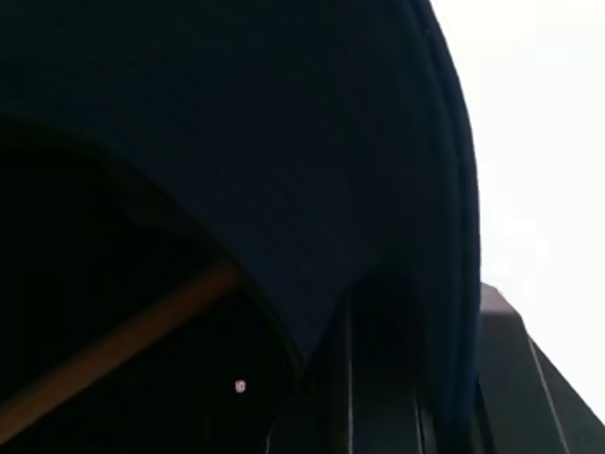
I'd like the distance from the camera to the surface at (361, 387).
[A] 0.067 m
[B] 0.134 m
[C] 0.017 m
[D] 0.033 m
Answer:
[A]
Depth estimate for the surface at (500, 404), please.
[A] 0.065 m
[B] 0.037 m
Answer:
[A]
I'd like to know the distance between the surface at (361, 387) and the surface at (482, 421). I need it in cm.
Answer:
1.2 cm
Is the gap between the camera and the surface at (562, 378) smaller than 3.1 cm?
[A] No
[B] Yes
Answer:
[A]
